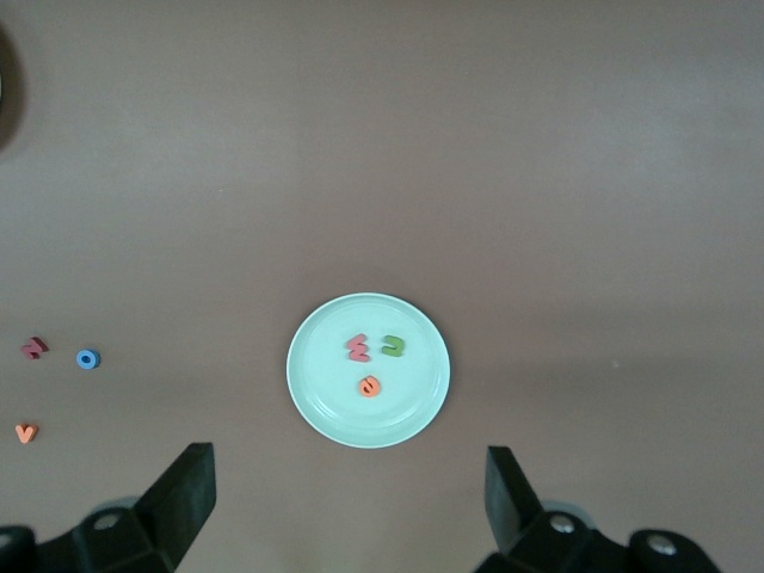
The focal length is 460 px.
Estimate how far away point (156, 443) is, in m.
0.610
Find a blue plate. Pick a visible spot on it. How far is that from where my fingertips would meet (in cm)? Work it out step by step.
Where the fingertips would meet: pixel (354, 456), depth: about 16.4 cm
Blue plate: pixel (367, 361), depth: about 57.9 cm
Ahead = object depth - fingertip depth = 57.9 - 16.4 = 41.5 cm
Right of the fingertips: about -1.2 cm
Down from the fingertips: about 3.1 cm
Straight-line distance = sqrt(ahead^2 + right^2 + down^2) = sqrt(41.5^2 + (-1.2)^2 + 3.1^2) = 41.6 cm
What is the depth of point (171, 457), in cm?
61.4
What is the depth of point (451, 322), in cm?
57.4
